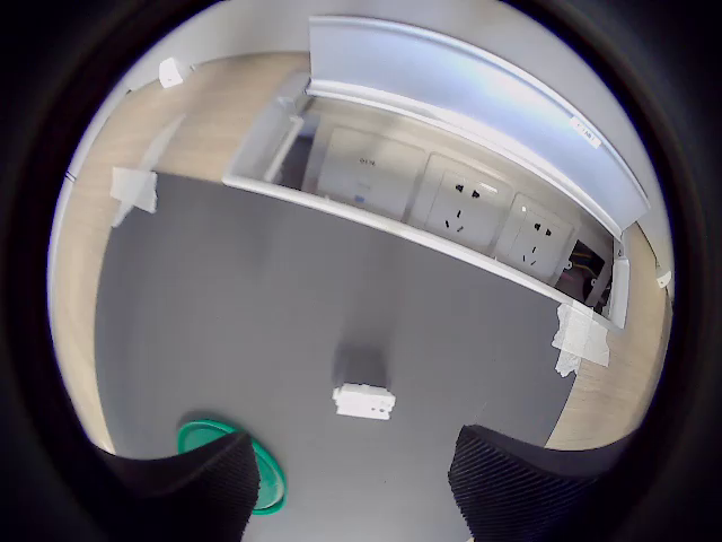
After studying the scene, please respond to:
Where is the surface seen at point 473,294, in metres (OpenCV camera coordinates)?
(0.060, 0.008, 0.167)

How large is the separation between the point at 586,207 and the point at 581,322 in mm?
103

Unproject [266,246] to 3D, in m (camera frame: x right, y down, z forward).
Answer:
(-0.053, -0.018, 0.168)

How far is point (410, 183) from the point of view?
0.912ft

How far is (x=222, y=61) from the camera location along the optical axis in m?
0.190

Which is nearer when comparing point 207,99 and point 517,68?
point 517,68

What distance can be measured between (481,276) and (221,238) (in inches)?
5.87

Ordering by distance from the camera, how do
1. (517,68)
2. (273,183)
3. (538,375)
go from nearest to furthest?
(517,68), (538,375), (273,183)

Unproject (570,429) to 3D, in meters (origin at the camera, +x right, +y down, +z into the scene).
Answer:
(0.166, 0.121, 0.158)

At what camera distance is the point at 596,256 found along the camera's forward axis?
26.9 centimetres

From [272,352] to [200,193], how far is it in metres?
0.111

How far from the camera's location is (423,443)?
0.512 ft

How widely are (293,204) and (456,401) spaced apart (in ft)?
0.467

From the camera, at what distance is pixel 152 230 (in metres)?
0.167

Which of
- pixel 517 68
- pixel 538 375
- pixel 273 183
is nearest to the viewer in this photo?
pixel 517 68

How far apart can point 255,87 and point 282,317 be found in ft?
0.580

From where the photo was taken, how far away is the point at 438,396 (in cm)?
16.0

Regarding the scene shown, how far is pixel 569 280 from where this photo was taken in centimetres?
30.1

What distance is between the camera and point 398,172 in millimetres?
274

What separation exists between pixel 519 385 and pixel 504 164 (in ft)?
0.654

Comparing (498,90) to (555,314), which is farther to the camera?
(555,314)

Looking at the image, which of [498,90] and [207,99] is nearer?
[498,90]

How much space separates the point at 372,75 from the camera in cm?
16.9
